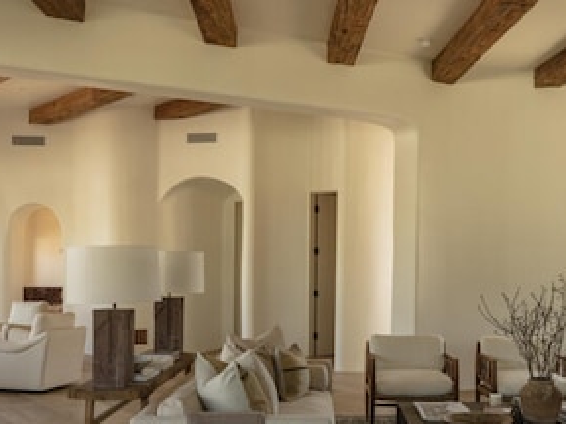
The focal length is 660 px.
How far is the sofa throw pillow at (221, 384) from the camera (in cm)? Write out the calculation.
Endpoints: (230, 362), (243, 412)
True size ≈ 27.5 cm
Size in pixels = √((243 - 230)² + (412 - 362)²) = 52 px
Depth = focal length · true size / size in pixels = 660 · 27.5 / 52 = 349.0 cm
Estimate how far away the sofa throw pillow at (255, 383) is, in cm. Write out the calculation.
Endpoints: (246, 350), (271, 414)
True size ≈ 40.7 cm
Size in pixels = √((271 - 246)² + (414 - 350)²) = 69 px
Depth = focal length · true size / size in pixels = 660 · 40.7 / 69 = 389.3 cm
